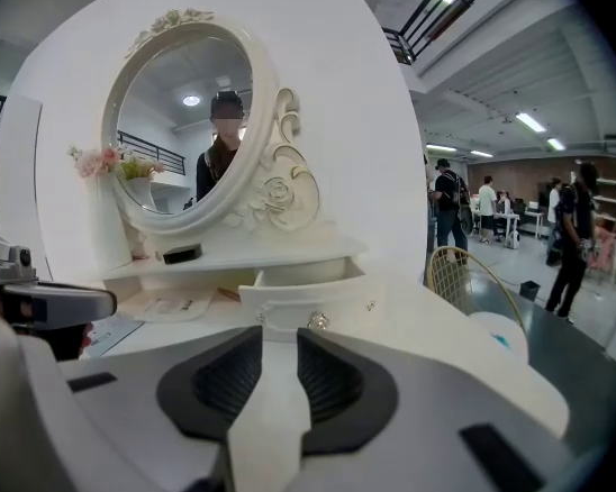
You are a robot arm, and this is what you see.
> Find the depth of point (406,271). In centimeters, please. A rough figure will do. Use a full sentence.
Point (406,271) is at a depth of 45 centimeters.
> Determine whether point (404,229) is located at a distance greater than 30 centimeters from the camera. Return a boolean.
true
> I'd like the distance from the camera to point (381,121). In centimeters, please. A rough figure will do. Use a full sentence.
The camera is separated from point (381,121) by 35 centimeters.
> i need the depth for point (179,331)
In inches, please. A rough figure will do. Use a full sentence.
Point (179,331) has a depth from the camera of 8 inches.
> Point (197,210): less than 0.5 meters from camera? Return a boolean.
true
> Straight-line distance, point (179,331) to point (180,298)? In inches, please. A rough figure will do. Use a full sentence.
As the crow flies, point (179,331) to point (180,298) is 5 inches.
